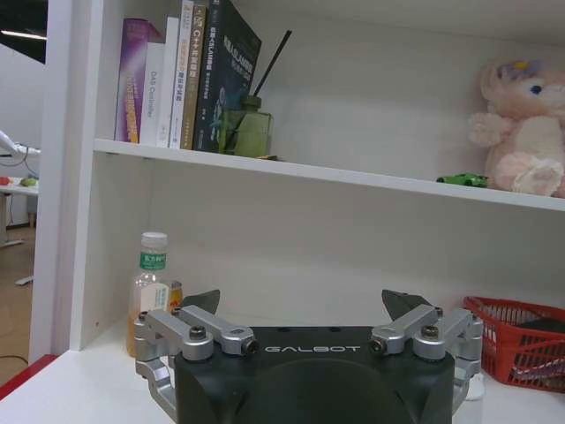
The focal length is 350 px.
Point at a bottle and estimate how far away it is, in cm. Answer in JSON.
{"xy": [150, 291], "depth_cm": 56.1}
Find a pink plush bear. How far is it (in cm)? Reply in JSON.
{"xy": [523, 127], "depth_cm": 64.6}
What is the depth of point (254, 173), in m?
0.769
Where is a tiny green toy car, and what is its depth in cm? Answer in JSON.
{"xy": [471, 180], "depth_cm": 56.9}
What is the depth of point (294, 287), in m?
0.794
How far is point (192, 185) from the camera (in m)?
0.777
